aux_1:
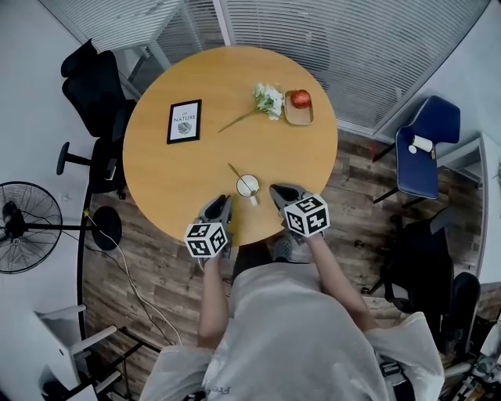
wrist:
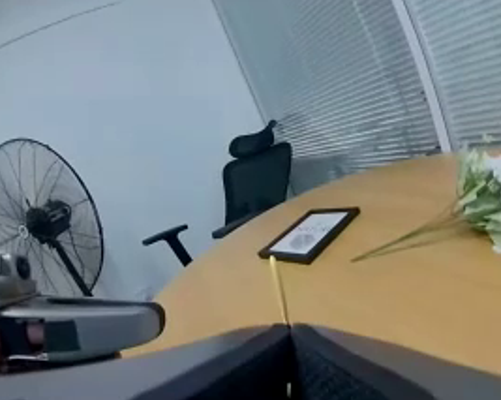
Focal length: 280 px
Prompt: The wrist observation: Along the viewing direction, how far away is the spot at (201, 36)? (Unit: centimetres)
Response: Approx. 157.3 cm

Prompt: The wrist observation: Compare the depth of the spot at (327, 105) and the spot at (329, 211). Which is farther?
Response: The spot at (327, 105)

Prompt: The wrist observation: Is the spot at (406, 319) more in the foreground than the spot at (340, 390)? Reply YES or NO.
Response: NO

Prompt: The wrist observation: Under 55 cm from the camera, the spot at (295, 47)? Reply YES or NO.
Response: NO

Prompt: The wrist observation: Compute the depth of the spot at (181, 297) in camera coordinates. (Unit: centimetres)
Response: Approx. 61.1 cm

